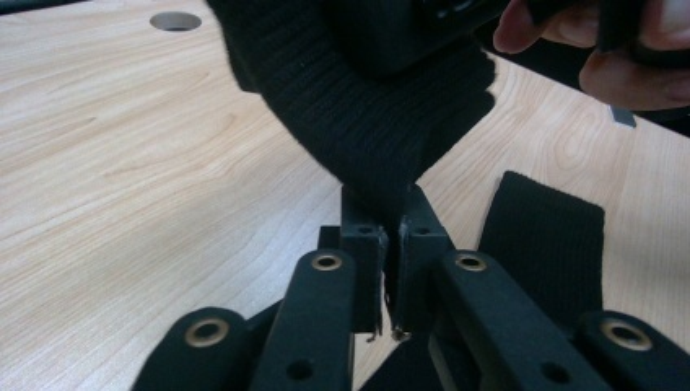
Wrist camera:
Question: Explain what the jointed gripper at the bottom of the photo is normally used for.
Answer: It is normally used for grasping and holding objects.

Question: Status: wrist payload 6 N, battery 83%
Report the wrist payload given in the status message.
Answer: 6 N

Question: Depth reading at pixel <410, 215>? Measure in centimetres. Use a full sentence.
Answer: The picture puts pixel <410, 215> at a depth of 9.0 cm.

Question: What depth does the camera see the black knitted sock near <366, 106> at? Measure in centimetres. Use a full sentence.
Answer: The distance between the lens and the black knitted sock near <366, 106> is 9.3 cm.

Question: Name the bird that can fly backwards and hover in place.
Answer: The hummingbird

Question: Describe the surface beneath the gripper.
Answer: It is a light wood-grain tabletop with a round hole near one edge.

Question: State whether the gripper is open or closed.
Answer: The gripper is closed on the black ribbed fabric, with its jaws nearly touching.

